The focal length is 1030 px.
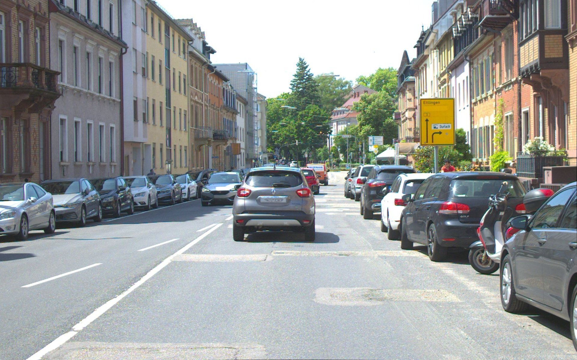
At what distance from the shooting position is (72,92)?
43.5 metres

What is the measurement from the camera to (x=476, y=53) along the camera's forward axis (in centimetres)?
5659

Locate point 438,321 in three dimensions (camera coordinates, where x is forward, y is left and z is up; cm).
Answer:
(1092, -161, -153)

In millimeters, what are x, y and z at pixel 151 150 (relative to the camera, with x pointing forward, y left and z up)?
(61165, 8035, 1508)

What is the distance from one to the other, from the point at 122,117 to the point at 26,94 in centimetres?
1805

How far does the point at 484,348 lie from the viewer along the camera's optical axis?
926 cm

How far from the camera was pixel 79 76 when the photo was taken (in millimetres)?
44885

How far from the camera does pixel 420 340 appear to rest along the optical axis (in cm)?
976

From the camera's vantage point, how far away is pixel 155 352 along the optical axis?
8978 mm

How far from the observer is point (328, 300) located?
12618 mm

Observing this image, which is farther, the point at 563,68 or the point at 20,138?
the point at 20,138

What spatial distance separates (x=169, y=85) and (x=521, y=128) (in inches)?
1250

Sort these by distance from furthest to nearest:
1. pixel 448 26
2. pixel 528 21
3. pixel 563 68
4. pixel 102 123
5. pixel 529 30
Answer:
pixel 448 26
pixel 102 123
pixel 528 21
pixel 529 30
pixel 563 68

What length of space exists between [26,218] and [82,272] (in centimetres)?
801

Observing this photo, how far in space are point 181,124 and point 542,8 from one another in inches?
1691

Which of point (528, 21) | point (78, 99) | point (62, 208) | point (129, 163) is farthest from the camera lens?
point (129, 163)

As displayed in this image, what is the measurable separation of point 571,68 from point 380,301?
21314 mm

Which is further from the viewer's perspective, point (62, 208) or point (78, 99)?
point (78, 99)

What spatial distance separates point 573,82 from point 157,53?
36808 millimetres

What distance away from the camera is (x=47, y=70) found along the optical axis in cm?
3618

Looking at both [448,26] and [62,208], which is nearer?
[62,208]

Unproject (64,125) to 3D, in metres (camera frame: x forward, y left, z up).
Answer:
(42.32, 9.14, 2.09)

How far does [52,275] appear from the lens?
54.5 ft
